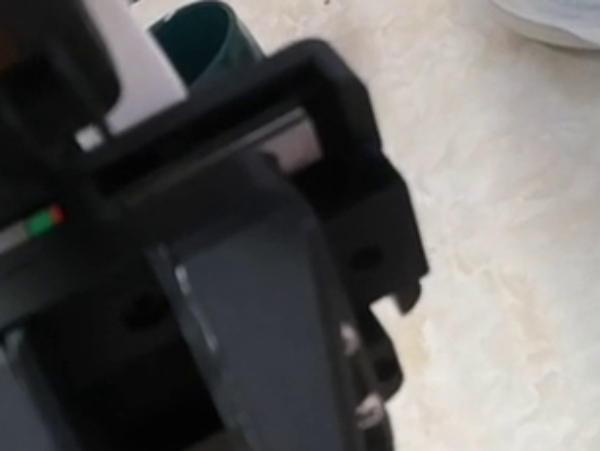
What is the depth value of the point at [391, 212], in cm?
17.0

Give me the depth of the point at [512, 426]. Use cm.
37.9

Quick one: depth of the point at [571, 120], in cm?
46.0

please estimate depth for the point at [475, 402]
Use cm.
39.5

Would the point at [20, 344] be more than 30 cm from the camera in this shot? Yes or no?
No.

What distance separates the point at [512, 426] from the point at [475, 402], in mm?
21

